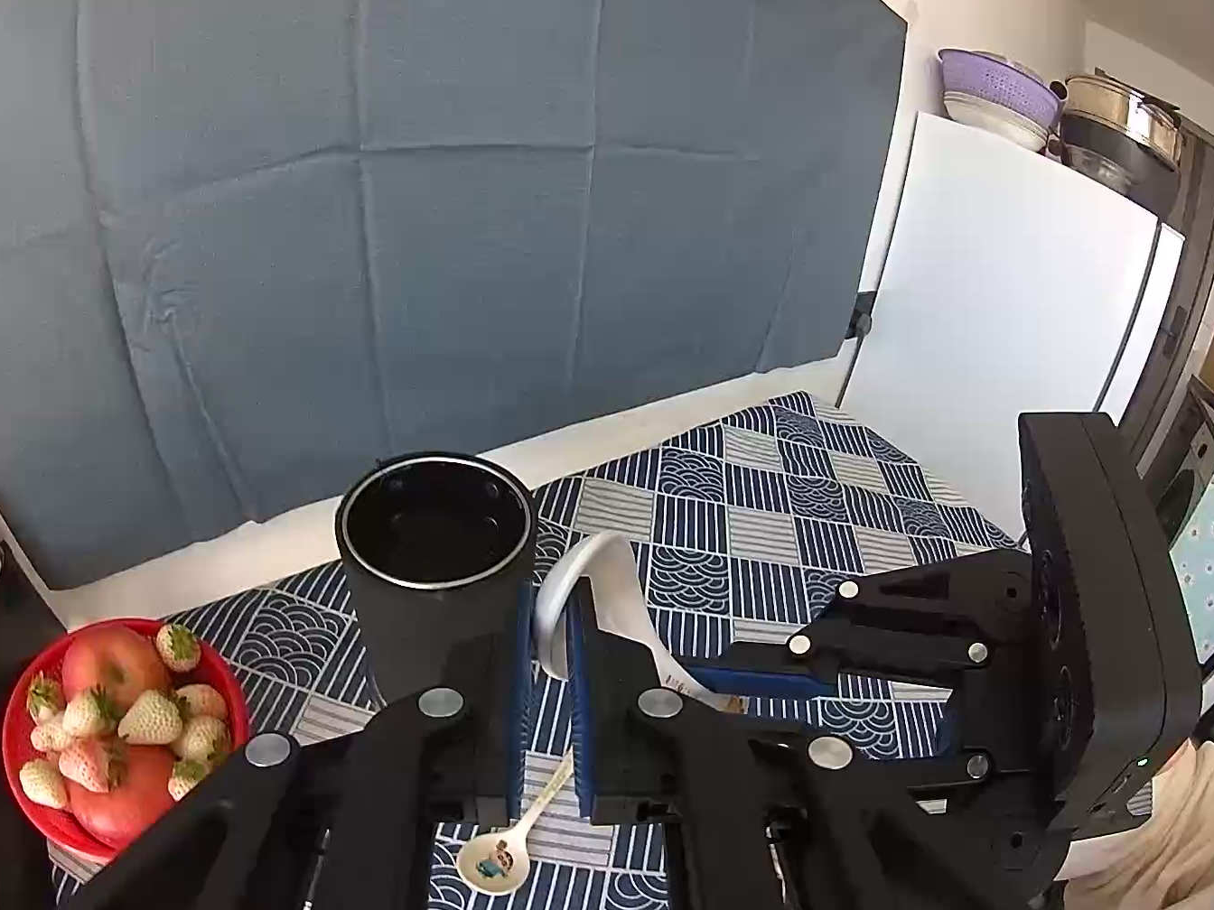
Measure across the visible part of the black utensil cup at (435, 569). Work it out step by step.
True span ≈ 9.4 cm
Edges: (351, 590), (534, 545)
Span in pixels = √((534 − 351)² + (590 − 545)²) = 188 px
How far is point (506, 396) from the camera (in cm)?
54.3
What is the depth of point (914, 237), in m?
0.74
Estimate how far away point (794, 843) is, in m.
0.06
